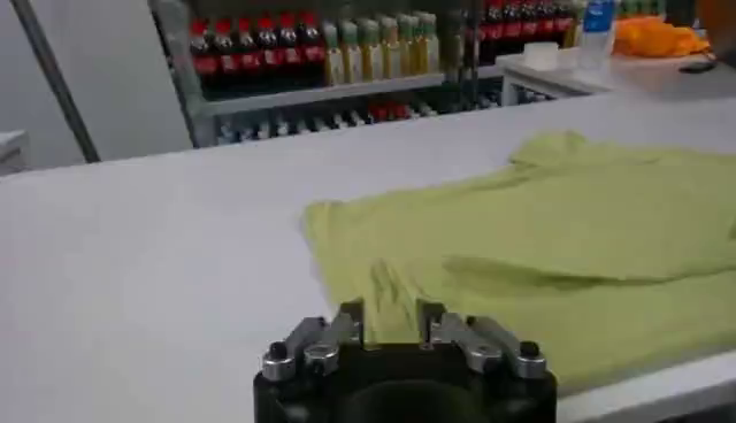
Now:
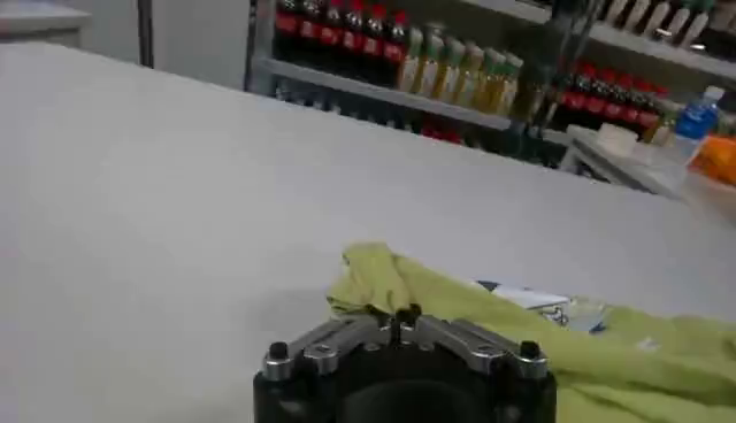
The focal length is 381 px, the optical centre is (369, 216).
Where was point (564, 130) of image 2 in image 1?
[493, 63]
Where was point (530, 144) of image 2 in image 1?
[469, 86]
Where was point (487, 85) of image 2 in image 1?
[410, 50]
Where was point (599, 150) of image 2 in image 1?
[528, 70]
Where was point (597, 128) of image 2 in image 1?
[521, 50]
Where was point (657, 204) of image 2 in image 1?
[588, 103]
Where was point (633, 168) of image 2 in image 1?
[561, 77]
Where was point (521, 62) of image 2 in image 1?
[433, 16]
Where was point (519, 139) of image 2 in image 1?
[458, 86]
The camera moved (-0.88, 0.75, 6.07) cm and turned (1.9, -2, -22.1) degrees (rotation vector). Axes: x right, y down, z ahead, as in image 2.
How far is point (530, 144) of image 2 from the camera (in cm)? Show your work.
Match in image 1: (469, 86)
Lens distortion: small
Without the rotation = (469, 86) rotated by (-1.9, 2, 22.1) degrees = (522, 148)
Parallax in x = 522 - 530 = -8 px, too small to triangulate
Depth by eye ≈ 130.7 cm
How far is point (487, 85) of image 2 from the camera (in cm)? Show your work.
Match in image 1: (410, 50)
Lens distortion: small
Without the rotation = (410, 50) rotated by (-1.9, 2, 22.1) degrees = (479, 93)
Parallax in x = 479 - 487 = -8 px, too small to triangulate
Depth by eye ≈ 133.0 cm
